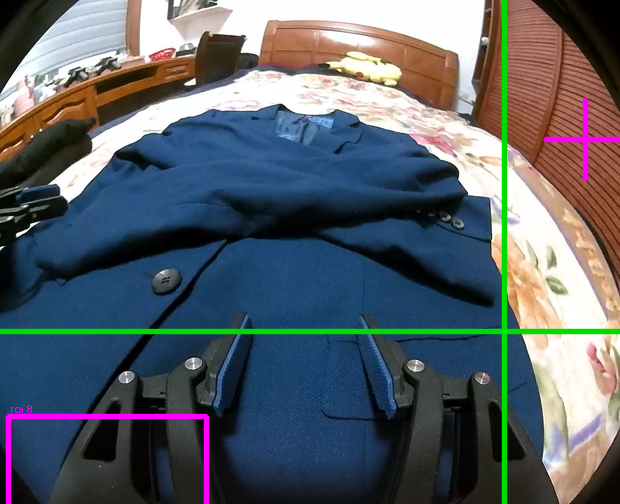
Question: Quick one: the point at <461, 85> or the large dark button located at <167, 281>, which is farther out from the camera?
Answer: point at <461, 85>

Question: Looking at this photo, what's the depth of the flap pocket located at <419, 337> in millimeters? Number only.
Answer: 113

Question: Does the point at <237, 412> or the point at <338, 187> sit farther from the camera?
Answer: point at <338, 187>

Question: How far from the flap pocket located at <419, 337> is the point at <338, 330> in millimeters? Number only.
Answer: 46

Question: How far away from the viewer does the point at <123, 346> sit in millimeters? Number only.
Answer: 83

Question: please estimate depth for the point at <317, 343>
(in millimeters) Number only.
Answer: 109

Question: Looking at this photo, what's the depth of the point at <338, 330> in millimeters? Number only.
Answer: 115

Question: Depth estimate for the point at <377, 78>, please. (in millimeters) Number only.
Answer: 1100

